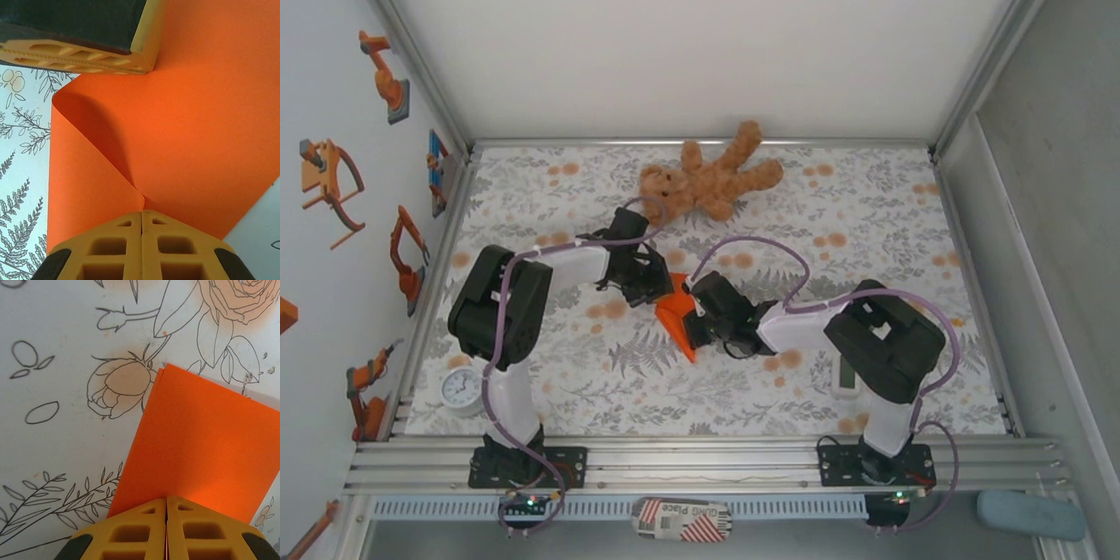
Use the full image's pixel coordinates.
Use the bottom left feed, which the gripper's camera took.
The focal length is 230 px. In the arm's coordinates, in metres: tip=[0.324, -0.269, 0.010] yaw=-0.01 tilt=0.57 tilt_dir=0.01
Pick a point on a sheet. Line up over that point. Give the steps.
Sheet: pixel (211, 439)
Where the gripper would land: (164, 506)
Offset right in the image: about 0.021 m
Offset up in the image: about 0.026 m
Image right, in the arm's axes = (cos(yaw), sin(yaw)) = (cos(-0.01), sin(-0.01)) = (1.000, -0.010)
Image up, in the arm's axes = (-sin(yaw), cos(yaw)) = (0.010, 1.000)
Move = offset right * image right + offset up * image up = 0.021 * (1.000, -0.010) + 0.026 * (0.010, 1.000) = (0.021, 0.026) m
New position = tip + move = (0.324, -0.269) + (0.021, 0.026) = (0.345, -0.243) m
Distance to move = sqrt(0.021^2 + 0.026^2) = 0.033 m
Lined up before the move (within 0.02 m)? 0.033 >= 0.02, so no
